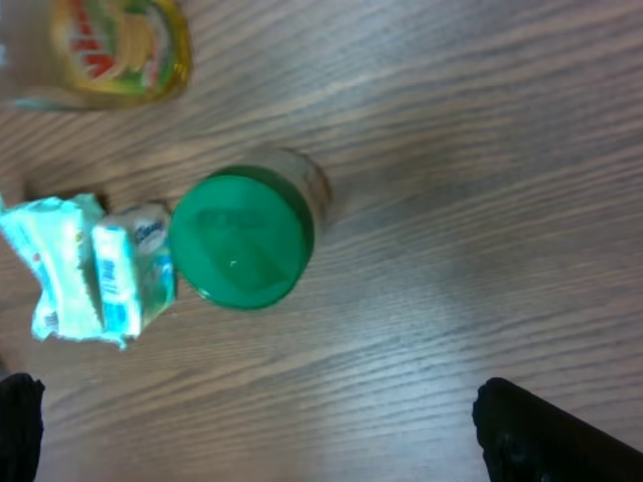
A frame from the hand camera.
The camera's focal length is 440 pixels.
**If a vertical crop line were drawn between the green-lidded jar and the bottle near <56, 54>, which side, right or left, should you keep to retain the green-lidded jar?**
right

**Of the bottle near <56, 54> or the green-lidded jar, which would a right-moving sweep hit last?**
the green-lidded jar

